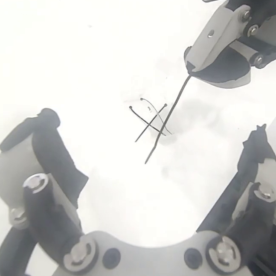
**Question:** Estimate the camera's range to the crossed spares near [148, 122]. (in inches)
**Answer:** 14.2 inches.

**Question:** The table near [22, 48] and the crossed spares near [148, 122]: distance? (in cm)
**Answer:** 27.0 centimetres.

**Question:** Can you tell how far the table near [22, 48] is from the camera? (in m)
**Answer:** 0.362 metres.

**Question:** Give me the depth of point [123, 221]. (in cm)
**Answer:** 33.5 centimetres.

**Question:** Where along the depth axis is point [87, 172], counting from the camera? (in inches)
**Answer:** 13.5 inches.

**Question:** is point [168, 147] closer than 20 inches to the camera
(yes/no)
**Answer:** Yes.

